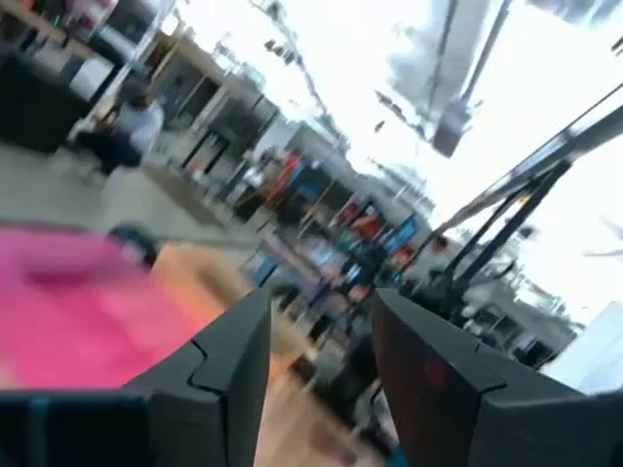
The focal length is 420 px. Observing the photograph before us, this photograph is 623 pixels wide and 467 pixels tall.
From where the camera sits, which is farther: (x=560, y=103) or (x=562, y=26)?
(x=560, y=103)

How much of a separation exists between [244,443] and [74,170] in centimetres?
396.1

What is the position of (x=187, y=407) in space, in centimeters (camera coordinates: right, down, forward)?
(-1.3, 1.8, 4.2)

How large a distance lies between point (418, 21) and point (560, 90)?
3.942 ft

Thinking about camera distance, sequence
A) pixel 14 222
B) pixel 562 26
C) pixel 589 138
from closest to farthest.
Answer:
1. pixel 14 222
2. pixel 589 138
3. pixel 562 26

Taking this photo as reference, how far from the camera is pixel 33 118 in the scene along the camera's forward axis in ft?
9.614

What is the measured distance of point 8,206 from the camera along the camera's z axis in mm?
2281

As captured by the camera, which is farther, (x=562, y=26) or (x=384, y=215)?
(x=384, y=215)

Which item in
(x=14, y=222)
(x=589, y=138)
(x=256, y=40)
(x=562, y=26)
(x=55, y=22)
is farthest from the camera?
(x=256, y=40)

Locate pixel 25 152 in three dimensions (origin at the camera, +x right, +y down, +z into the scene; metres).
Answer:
(-2.174, -0.617, 3.065)

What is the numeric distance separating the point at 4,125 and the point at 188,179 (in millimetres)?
1982

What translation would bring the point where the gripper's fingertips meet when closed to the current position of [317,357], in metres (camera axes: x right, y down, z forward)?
(0.007, 0.239, 0.768)

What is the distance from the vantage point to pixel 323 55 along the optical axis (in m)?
4.474

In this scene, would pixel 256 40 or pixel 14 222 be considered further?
pixel 256 40

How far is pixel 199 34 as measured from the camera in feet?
14.095

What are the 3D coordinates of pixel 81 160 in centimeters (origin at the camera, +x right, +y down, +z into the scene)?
(-200.2, -63.7, 354.2)

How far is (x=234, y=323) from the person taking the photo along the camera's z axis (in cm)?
8.1

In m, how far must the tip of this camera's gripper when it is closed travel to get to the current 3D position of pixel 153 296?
0.451

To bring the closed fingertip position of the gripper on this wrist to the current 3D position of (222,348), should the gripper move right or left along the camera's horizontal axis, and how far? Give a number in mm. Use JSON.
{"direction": "left", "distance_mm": 20}

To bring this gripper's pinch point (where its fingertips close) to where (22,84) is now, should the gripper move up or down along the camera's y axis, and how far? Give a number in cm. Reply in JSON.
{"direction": "up", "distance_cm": 104.4}

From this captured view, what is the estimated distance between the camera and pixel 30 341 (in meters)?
0.330

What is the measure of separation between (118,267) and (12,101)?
10.078ft

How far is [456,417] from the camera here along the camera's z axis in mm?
67

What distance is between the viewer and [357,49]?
164.12 inches

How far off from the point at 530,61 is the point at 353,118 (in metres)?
1.825

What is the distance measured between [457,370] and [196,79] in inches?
189.20

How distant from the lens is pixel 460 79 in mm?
3691
